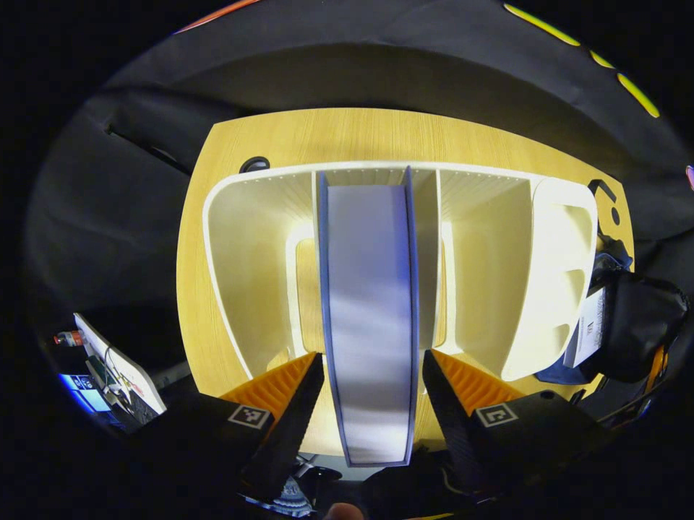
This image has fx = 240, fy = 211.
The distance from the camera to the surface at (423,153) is 11.6 inches.
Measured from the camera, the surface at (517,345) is 5.6 inches away.
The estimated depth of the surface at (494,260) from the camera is 7.5 inches.
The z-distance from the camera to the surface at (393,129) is 11.8 inches.
